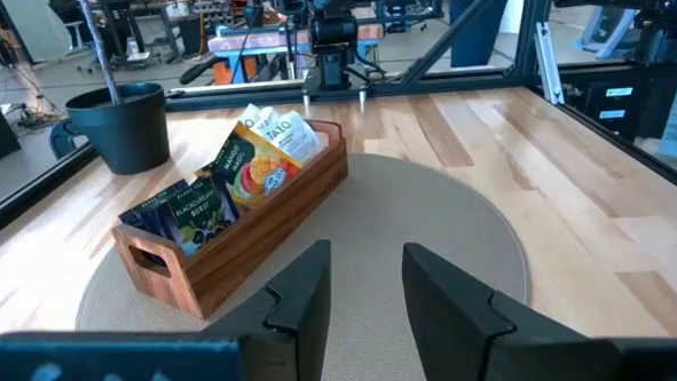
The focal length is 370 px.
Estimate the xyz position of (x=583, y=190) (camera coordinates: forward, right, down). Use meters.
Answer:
(0.395, 0.264, 0.000)

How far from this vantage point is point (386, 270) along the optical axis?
301mm

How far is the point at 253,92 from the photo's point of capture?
32.28 inches

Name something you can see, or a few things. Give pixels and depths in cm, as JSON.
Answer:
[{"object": "tray", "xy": [241, 245], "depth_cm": 30.7}]

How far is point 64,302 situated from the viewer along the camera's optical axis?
0.306 meters

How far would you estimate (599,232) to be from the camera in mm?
331

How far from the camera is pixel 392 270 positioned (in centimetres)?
30.0

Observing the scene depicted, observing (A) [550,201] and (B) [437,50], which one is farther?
(B) [437,50]

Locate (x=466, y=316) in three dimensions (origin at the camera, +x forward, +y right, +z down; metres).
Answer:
(0.066, 0.023, 0.023)

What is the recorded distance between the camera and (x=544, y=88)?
687 mm

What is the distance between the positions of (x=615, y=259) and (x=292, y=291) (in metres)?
0.329

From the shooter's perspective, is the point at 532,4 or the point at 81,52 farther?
the point at 81,52

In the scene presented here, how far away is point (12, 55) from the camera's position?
156.68 inches

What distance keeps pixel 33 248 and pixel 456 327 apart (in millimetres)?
456

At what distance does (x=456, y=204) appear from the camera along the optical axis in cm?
37.1

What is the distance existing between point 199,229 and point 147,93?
1.110 ft

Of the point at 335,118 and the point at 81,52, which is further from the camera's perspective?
the point at 81,52

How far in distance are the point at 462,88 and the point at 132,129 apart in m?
0.605
